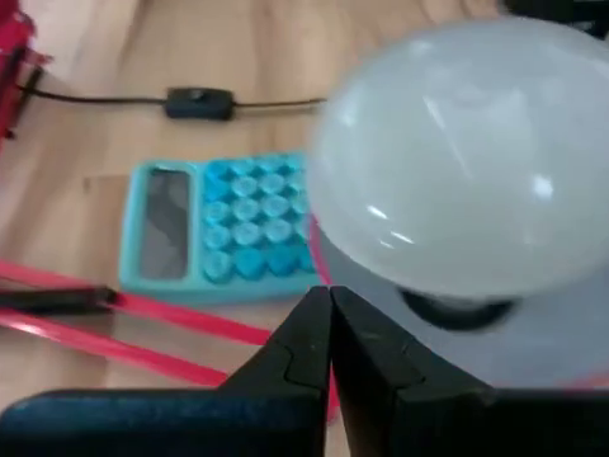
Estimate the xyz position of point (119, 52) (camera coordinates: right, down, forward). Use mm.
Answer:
(-191, -181, 417)

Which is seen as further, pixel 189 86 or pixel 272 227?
pixel 189 86

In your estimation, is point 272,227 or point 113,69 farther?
point 113,69

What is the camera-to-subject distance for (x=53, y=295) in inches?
9.29

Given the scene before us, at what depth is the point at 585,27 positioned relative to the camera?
0.618 metres

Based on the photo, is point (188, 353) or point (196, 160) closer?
point (188, 353)

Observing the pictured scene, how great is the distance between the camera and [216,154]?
0.338 metres

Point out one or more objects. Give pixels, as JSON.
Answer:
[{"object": "white lightbulb", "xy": [485, 151]}]

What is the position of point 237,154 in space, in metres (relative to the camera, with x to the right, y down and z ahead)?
(-0.055, -0.061, 0.338)

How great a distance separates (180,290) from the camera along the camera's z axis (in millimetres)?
247

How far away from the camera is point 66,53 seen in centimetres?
41.6

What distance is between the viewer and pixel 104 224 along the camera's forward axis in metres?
0.299

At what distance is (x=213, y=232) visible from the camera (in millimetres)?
266

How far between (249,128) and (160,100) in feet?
0.295

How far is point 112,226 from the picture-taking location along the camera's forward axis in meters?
0.298

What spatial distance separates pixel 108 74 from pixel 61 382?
295mm

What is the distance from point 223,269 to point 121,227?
99 millimetres

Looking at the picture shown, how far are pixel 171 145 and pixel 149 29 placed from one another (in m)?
0.182
